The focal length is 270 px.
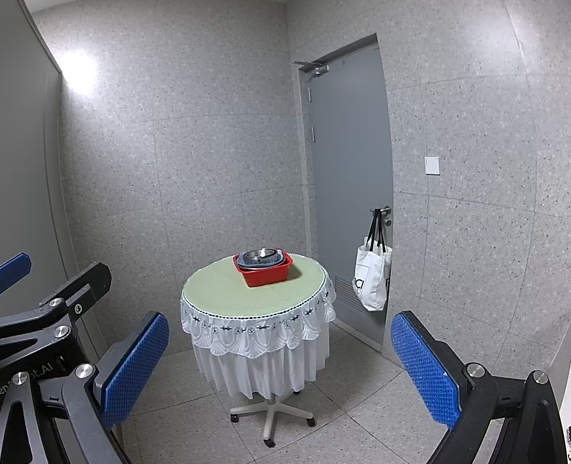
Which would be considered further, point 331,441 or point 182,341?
point 182,341

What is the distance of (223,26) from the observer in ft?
5.24

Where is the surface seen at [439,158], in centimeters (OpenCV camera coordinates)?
(71.0, -34.3, 106.2)

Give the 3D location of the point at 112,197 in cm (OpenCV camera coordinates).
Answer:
(-114.2, -23.5, 150.7)

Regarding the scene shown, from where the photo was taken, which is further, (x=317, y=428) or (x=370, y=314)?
(x=370, y=314)

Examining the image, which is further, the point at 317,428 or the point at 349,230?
the point at 349,230

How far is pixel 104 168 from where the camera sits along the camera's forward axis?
1.44 metres

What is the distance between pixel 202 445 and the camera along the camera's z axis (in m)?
1.01

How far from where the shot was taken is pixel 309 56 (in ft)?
5.73

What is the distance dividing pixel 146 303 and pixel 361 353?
163.2cm

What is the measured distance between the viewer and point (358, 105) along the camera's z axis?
4.956 ft

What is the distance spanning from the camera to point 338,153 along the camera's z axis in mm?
1799

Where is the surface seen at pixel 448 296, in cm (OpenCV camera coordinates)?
(81.0, 31.2, 112.3)

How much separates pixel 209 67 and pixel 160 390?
2.29m

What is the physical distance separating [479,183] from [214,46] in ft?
6.33

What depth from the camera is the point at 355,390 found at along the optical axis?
4.577 feet

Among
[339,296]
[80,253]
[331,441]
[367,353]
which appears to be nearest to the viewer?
[331,441]

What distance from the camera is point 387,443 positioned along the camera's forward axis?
959mm

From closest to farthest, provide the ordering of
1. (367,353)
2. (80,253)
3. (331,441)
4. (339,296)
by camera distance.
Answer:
(331,441) < (80,253) < (367,353) < (339,296)

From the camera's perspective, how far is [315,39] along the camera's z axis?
1625 mm

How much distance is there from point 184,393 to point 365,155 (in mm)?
1897

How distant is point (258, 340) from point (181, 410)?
102.3 cm

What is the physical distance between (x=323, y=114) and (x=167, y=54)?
1.24 metres
